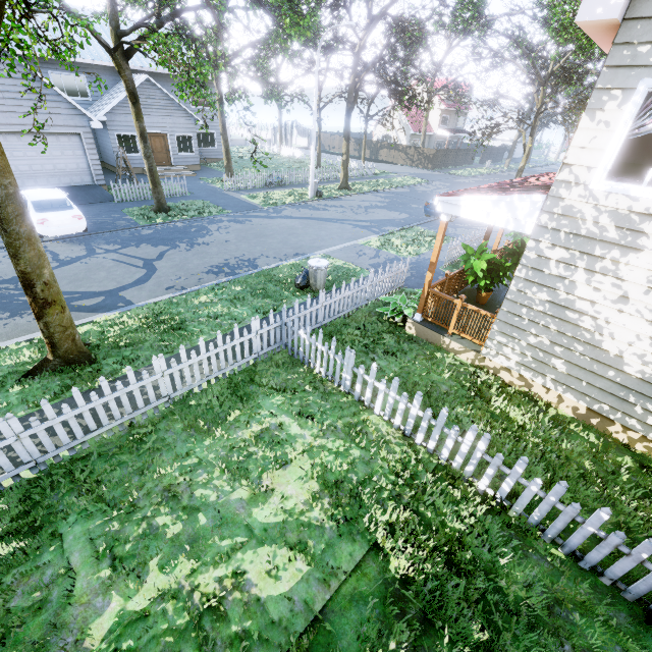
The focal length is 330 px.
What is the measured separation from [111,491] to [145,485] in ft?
1.47

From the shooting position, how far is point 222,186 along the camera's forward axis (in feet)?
72.8

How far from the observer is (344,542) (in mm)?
4344

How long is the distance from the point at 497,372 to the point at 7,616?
8.59 meters

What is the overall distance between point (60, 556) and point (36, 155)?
768 inches

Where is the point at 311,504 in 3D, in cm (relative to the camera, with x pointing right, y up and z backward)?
(-22, -261, -475)

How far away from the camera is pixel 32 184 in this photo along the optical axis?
1619 cm

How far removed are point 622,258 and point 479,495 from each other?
4.43 metres

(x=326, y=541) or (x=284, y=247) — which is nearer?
(x=326, y=541)

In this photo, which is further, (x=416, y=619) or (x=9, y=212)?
(x=9, y=212)

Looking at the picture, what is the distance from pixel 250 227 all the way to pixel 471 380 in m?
12.6

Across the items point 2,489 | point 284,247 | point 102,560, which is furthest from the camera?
point 284,247

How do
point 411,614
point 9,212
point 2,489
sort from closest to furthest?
point 411,614
point 2,489
point 9,212

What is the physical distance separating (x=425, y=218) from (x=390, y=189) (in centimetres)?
830

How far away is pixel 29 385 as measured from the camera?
254 inches

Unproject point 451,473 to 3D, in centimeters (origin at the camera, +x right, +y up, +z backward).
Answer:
(208, -243, -538)

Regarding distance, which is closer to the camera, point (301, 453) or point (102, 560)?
point (102, 560)

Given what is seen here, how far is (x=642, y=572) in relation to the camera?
13.8ft

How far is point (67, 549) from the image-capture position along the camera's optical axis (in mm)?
4102

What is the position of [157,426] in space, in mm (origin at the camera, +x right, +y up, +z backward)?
(-3002, -1787, -5805)

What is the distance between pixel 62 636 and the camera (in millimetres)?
3434

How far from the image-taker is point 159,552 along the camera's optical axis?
4.12m

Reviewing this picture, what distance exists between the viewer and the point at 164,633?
351 centimetres
